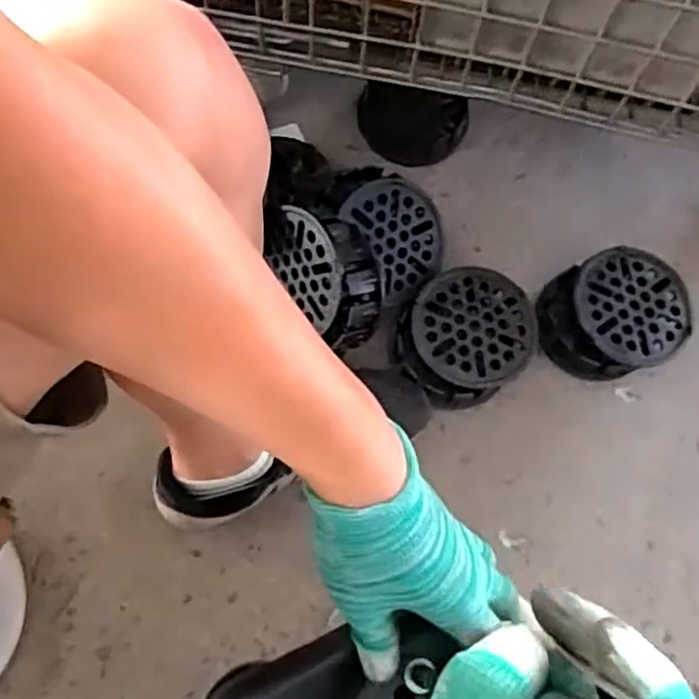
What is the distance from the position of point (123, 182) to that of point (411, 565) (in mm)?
223

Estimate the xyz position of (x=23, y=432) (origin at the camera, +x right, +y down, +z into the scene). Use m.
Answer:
(-0.185, 0.047, 0.391)

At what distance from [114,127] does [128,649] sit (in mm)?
603

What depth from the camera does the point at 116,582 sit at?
0.70 m

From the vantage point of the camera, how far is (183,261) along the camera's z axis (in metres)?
0.25

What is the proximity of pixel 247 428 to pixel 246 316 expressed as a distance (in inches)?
2.27

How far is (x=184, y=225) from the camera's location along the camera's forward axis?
24.6 centimetres

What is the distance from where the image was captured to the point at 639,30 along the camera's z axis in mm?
558

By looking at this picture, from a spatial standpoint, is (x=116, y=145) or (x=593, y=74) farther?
(x=593, y=74)

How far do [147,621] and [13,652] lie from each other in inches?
5.09

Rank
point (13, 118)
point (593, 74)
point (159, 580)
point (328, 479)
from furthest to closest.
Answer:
point (159, 580), point (593, 74), point (328, 479), point (13, 118)

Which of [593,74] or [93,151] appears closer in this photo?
[93,151]

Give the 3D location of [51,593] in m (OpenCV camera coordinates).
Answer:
(-0.299, 0.245, 0.691)

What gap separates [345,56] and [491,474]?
17.82 inches

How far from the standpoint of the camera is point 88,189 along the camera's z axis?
22.5 centimetres

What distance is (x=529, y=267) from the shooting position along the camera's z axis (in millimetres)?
802

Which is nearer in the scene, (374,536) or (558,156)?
(374,536)

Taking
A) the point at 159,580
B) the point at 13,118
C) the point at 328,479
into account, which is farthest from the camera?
the point at 159,580

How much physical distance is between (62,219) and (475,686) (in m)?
0.20

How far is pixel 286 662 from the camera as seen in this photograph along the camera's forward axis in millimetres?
446

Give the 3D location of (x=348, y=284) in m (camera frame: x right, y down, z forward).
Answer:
(-0.001, -0.062, 0.653)

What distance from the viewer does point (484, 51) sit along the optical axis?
61.4 cm

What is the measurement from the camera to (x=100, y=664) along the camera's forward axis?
2.221ft
